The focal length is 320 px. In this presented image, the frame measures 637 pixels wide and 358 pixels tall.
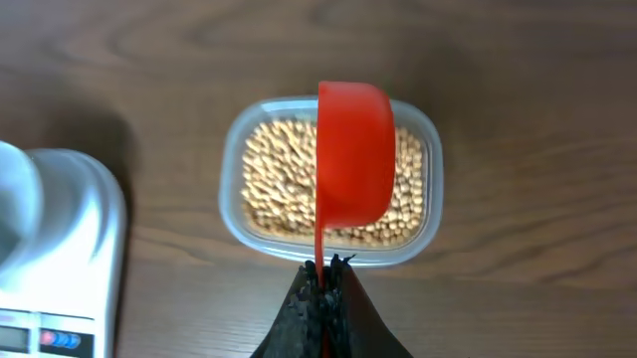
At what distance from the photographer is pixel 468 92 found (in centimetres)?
29.4

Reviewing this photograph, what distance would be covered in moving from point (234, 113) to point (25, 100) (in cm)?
27.1

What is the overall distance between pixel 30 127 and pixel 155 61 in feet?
0.569

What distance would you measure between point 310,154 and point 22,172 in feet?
0.943

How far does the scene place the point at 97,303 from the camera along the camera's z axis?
0.993ft

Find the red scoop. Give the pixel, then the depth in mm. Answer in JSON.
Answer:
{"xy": [353, 149], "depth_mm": 101}

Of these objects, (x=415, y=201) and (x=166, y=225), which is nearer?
(x=415, y=201)

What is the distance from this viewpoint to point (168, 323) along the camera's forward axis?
310 millimetres

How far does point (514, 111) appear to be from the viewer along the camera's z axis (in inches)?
11.20

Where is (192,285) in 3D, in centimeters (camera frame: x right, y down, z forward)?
(-11.9, 10.5, 31.2)

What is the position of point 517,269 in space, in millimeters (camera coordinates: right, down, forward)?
(167, 77, 265)

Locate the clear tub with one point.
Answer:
[231, 189]

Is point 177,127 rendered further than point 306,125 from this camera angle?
Yes

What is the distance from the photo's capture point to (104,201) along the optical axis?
309 millimetres

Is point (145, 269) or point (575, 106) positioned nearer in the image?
point (575, 106)

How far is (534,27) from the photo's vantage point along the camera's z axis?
0.292 m

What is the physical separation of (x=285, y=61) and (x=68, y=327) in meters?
0.336

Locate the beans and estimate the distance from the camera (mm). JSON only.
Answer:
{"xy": [280, 184], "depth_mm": 251}

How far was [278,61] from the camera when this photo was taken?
0.333 metres

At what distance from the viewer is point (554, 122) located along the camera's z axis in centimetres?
27.7
